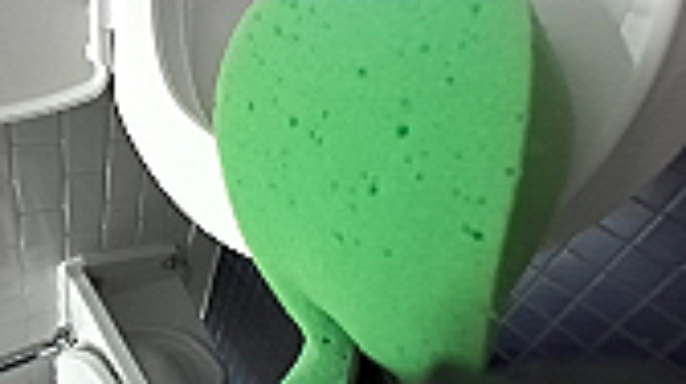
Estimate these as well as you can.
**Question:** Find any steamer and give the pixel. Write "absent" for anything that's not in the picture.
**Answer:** absent

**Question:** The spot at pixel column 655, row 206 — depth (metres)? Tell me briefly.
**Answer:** I'd estimate 0.433 meters.

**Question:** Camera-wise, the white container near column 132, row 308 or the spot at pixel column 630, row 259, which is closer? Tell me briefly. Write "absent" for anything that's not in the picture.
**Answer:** Closer: the spot at pixel column 630, row 259

